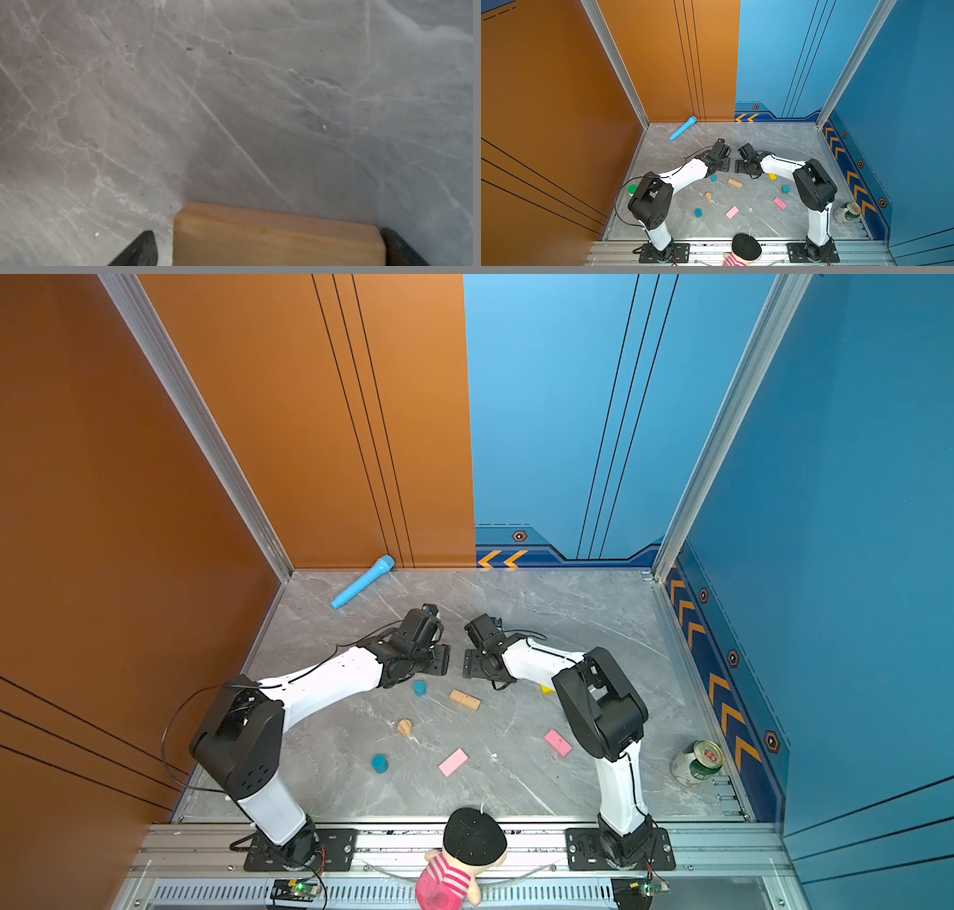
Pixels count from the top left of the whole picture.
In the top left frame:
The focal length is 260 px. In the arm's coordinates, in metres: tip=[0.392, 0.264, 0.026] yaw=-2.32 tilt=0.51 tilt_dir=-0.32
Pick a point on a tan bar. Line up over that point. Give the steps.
Tan bar: at (278, 262)
Going straight down, the gripper lands at: (263, 244)
Error right in the picture ≈ 0.006 m
Error up in the picture ≈ -0.004 m
Picture right, in the arm's axes = (cos(yaw), sin(yaw)) = (cos(-2.32), sin(-2.32)) = (-0.681, -0.732)
Picture up, in the arm's axes = (-sin(yaw), cos(yaw)) = (0.732, -0.681)
Move = error right * picture right + error up * picture up = 0.006 * (-0.681, -0.732) + (-0.004) * (0.732, -0.681) = (-0.007, -0.002) m
Target = tip + move = (0.392, 0.264) + (-0.007, -0.002) = (0.385, 0.262) m
Distance to move = sqrt((-0.007)^2 + (-0.002)^2) = 0.007 m
Lined up before moving (within 0.02 m)? 0.007 < 0.02, so yes
